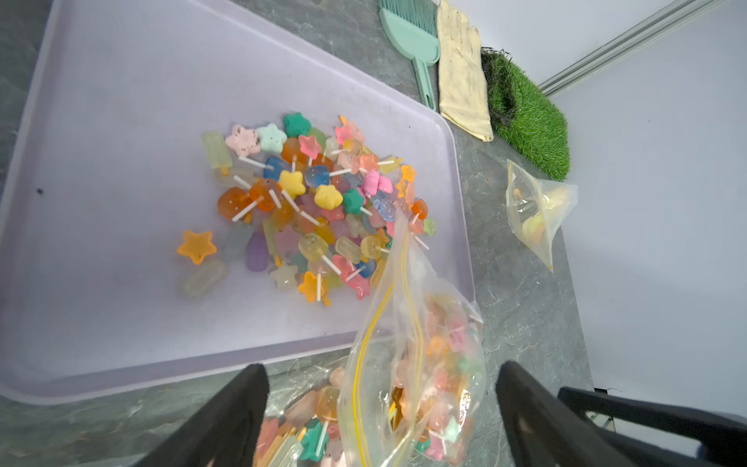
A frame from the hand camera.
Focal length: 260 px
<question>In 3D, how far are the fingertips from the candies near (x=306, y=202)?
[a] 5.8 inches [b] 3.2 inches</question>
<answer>a</answer>
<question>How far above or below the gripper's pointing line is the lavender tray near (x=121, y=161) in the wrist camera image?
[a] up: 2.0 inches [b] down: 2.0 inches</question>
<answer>a</answer>
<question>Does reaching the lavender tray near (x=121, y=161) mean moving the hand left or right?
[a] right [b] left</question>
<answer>b</answer>
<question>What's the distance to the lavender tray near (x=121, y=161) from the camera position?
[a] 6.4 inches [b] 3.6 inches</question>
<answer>a</answer>
